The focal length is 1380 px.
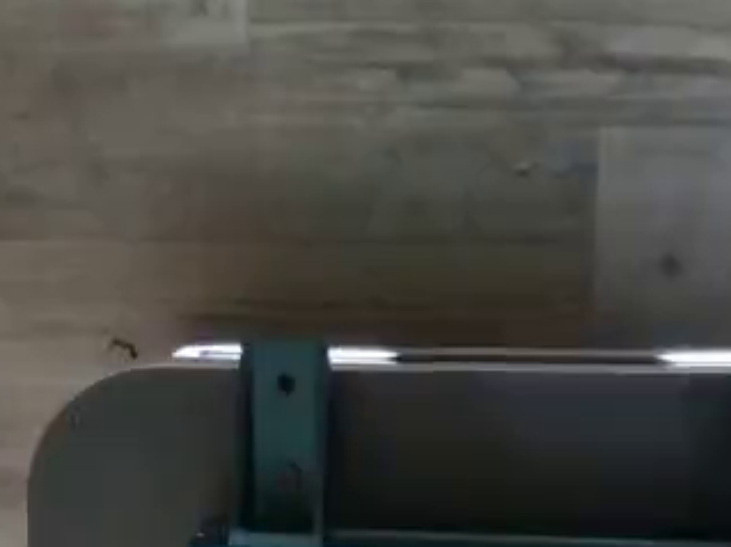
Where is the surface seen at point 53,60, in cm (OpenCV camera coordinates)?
(-22.8, -15.6, 100.8)

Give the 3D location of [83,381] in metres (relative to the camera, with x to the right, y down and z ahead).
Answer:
(-0.212, 0.081, 1.030)

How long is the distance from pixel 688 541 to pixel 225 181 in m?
0.469

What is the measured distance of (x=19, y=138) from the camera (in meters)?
1.016

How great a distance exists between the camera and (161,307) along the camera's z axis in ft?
3.342

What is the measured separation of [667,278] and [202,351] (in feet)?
1.311

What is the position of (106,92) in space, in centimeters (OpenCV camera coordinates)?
(-18.9, -13.2, 100.6)

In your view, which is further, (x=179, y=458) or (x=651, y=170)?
(x=651, y=170)

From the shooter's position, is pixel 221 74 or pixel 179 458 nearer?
pixel 179 458

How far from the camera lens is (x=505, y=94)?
978mm

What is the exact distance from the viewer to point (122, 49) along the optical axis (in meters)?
1.002

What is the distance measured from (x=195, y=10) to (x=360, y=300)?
0.240 m

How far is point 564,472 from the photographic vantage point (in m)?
0.665

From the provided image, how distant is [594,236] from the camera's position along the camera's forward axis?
98.2 cm

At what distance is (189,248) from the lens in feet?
3.320

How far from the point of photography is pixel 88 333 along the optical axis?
1.026 metres

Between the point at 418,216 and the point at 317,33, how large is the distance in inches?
5.85

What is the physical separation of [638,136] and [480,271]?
143 millimetres

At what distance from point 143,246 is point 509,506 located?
1.442 feet

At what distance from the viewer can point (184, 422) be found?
0.679 meters

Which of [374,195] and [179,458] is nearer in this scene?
[179,458]
